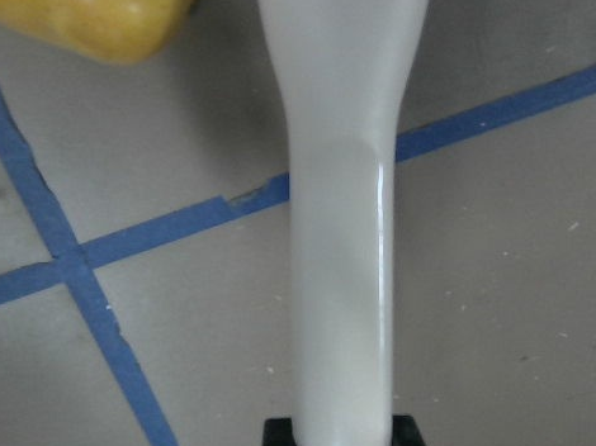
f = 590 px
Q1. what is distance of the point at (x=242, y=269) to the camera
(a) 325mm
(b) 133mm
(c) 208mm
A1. (c) 208mm

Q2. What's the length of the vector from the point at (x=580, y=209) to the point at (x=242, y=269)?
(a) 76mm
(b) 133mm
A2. (b) 133mm

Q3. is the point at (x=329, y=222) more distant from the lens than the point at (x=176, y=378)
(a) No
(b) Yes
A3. (a) No

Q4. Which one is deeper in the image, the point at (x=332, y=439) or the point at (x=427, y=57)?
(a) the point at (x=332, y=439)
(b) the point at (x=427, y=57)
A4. (b) the point at (x=427, y=57)

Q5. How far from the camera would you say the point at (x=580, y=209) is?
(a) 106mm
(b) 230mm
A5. (b) 230mm

